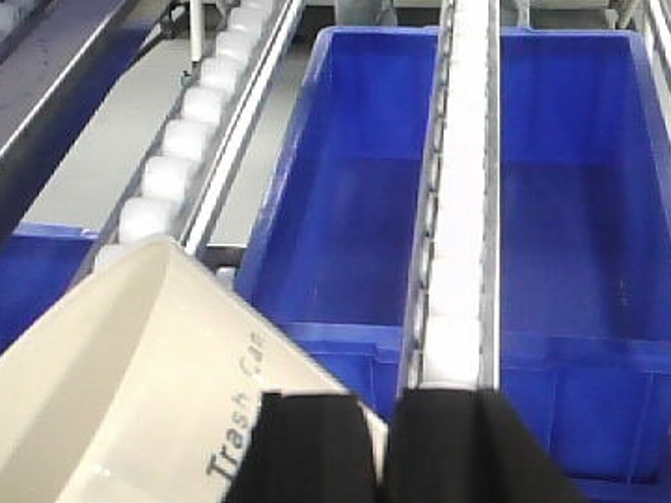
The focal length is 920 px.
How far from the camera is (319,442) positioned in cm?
10.4

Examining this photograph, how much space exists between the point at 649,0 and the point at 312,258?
1.351 ft

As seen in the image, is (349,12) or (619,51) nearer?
(619,51)

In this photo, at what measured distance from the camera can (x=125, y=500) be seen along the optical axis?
0.192 m

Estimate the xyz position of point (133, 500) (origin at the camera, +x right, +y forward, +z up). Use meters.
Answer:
(-0.041, 0.193, -0.050)

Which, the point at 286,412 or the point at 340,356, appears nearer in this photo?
the point at 286,412

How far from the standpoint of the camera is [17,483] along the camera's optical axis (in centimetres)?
30.5

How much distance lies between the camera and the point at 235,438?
218 mm

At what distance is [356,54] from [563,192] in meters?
0.278

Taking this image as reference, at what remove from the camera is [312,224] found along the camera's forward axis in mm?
937

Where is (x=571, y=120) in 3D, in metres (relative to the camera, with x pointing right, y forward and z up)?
(0.272, 1.056, 0.152)

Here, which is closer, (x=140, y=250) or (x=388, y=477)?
(x=388, y=477)

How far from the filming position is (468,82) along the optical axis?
54.1cm

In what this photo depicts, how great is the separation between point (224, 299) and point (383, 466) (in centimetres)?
15.3

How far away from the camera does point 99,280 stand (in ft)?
0.935

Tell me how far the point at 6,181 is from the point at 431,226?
0.203m

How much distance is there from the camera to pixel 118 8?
0.573 m
